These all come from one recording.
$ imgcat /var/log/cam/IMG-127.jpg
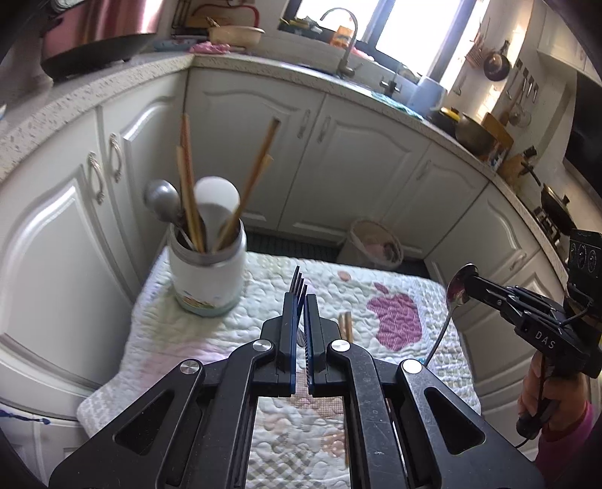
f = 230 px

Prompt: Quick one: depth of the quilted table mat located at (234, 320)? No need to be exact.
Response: About 303mm

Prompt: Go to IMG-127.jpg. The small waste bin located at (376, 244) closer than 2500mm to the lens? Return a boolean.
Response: True

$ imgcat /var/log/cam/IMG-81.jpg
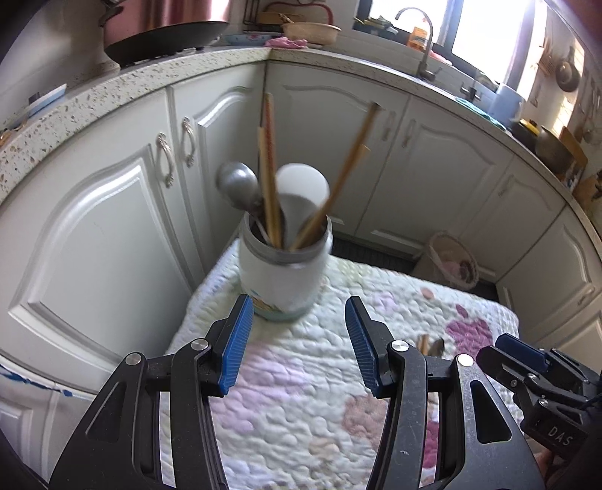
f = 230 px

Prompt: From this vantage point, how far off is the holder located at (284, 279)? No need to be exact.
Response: About 212mm

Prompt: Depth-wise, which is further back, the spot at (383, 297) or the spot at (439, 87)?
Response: The spot at (439, 87)

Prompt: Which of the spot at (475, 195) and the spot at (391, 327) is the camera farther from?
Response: The spot at (475, 195)

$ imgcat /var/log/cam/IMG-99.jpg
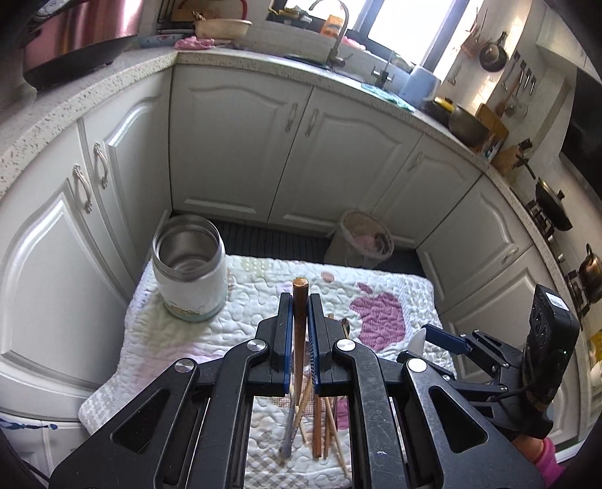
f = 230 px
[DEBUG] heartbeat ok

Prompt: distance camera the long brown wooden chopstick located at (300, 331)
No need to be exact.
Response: About 117mm

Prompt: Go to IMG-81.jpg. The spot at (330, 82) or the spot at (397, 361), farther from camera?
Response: The spot at (330, 82)

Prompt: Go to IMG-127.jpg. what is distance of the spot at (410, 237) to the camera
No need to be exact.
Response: About 1148mm

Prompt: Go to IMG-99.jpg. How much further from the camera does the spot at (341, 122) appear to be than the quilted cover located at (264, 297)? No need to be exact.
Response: About 341mm

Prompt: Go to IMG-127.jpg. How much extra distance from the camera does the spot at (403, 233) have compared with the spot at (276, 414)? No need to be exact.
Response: About 892mm

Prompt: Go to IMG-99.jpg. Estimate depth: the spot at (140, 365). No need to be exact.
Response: About 231mm

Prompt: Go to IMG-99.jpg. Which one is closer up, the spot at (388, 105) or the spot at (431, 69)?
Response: The spot at (388, 105)

